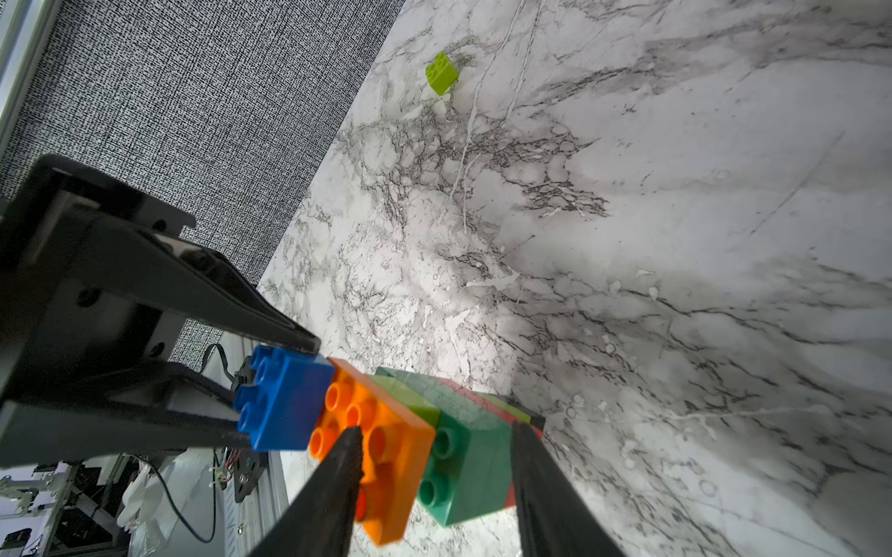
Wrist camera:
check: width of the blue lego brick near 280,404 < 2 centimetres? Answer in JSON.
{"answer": false}
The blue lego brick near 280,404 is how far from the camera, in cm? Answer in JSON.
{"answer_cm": 11.3}
